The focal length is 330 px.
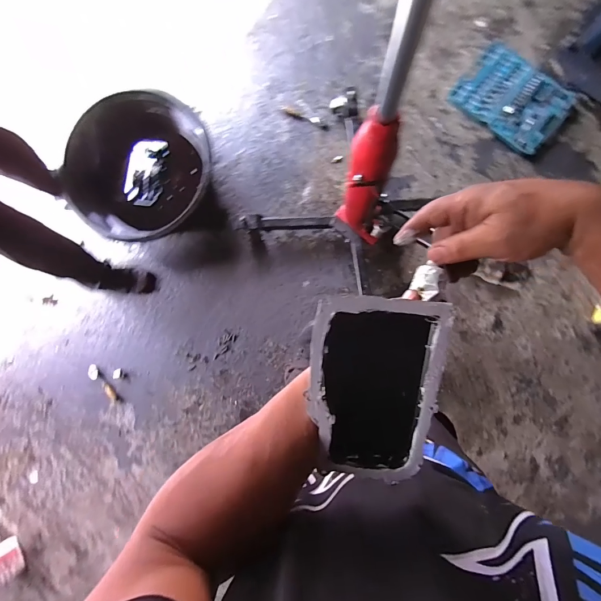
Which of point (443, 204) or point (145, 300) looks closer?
point (443, 204)

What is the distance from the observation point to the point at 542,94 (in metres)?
1.240

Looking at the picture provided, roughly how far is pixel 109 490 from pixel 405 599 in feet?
4.910

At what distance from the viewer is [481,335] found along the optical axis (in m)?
1.257

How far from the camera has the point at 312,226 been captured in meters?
1.209

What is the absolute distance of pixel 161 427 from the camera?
1327 mm

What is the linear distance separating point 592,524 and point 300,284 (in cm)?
133.3

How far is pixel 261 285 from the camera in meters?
1.357

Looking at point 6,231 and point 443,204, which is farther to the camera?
point 6,231

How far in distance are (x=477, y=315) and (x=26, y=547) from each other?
2008 millimetres

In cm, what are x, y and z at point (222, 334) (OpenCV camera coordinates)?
(-31.5, 13.7, 135.0)

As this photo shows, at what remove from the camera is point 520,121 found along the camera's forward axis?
125.7 cm

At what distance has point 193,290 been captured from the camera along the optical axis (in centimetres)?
135.8

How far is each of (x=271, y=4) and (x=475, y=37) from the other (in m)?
0.819

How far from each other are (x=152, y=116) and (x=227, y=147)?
30.4cm

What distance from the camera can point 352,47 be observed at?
4.362 ft

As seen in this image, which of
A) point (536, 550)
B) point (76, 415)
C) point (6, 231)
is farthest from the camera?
point (76, 415)

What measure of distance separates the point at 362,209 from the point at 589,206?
0.943 meters

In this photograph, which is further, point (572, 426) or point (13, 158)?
point (572, 426)

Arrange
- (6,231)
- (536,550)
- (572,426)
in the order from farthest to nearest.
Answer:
(572,426) > (6,231) > (536,550)

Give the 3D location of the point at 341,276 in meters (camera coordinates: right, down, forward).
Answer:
(0.162, -0.092, 1.312)

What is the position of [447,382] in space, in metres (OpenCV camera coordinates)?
(0.544, 0.304, 1.238)

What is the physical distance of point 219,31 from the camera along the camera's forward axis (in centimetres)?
135.5
